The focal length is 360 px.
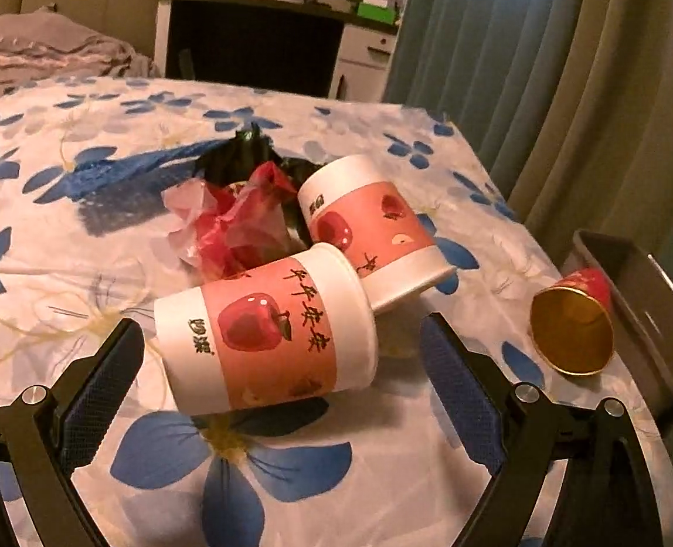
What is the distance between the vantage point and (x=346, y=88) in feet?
4.216

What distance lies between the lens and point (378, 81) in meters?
1.267

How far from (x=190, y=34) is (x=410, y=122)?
1301 mm

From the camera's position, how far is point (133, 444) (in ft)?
0.421

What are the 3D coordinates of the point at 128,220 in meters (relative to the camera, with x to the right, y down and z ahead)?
(-0.153, -0.037, 0.230)

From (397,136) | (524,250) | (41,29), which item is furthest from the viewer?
(41,29)

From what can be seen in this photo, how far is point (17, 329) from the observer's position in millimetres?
138

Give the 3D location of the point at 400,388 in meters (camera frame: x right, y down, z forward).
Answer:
(0.037, 0.066, 0.195)

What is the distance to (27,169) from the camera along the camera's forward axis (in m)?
0.233

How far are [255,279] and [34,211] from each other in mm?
214

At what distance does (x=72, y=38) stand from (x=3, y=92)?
71.2 centimetres

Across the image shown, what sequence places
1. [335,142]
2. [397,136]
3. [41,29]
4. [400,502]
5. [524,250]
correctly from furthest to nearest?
[41,29]
[397,136]
[335,142]
[524,250]
[400,502]

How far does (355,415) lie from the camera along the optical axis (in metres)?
0.176

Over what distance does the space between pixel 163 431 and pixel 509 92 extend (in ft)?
2.410

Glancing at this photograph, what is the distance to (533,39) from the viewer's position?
483 millimetres

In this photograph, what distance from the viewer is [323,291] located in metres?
0.140

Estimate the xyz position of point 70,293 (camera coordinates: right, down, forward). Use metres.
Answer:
(-0.156, 0.017, 0.169)

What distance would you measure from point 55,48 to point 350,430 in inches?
65.56

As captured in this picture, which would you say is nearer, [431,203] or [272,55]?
[431,203]

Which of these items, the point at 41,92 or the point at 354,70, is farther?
the point at 354,70

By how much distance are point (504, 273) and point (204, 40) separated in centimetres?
163.7

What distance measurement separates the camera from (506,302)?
279mm
